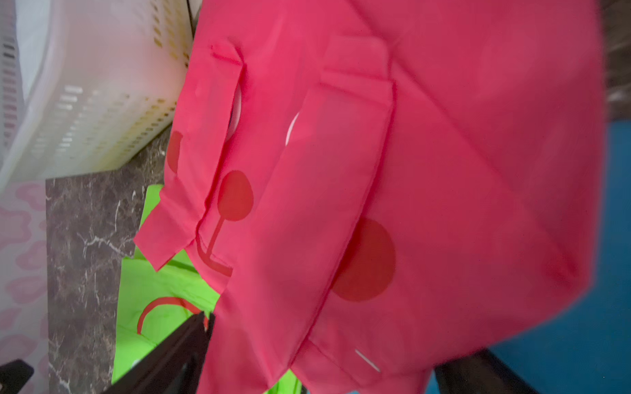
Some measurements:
Given the surface at x=77, y=183 and the surface at x=81, y=44, return the one closer to the camera.
Answer: surface at x=81, y=44
How far does the surface at x=175, y=169 lie from the point of view of this shot in m? Digits only.
Answer: 0.184
If I'm looking through this camera, how far away is the surface at x=392, y=64 in m? Digits only.
Answer: 0.101
What is the distance between the surface at x=77, y=183 and the surface at x=334, y=83, measured point to point in m? Digits only.
Answer: 0.526
I'd like the distance from the camera to the surface at x=119, y=243. I need it in m. Digits only.
Answer: 0.313
Depth ordering question: the surface at x=334, y=83 in front of the surface at x=105, y=274 relative to the camera? Return a boolean.
Answer: true
The surface at x=119, y=243 is how far from the surface at x=392, y=64 in m? Digits only.
Answer: 0.388
